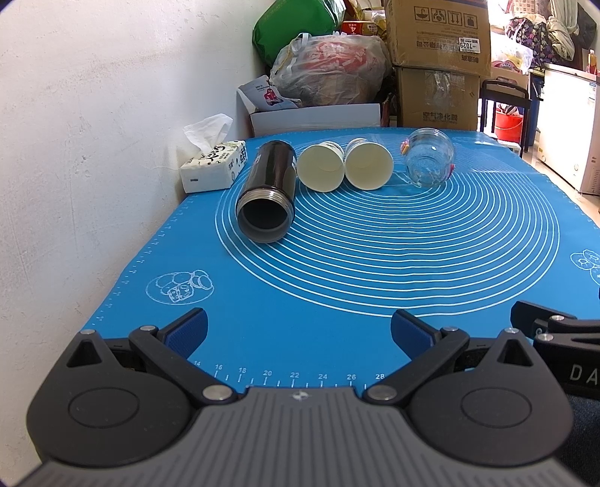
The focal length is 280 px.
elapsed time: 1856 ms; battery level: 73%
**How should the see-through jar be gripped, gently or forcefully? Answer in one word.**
Gently

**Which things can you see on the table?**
There is a patterned mat, a flask, two paper cups, a clear jar, a tissue box, and some bags and cardboard boxes at the back.

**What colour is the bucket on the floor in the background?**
Red

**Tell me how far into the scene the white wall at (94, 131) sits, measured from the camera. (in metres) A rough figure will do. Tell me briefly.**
Roughly 0.26 meters from the viewpoint.

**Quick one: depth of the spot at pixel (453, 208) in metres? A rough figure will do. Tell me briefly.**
It's 0.32 meters away.

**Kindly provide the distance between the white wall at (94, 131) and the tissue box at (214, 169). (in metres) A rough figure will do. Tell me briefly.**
I get 0.21 meters.

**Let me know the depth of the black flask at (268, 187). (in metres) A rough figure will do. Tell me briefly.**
About 0.29 meters.

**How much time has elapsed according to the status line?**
1856 ms

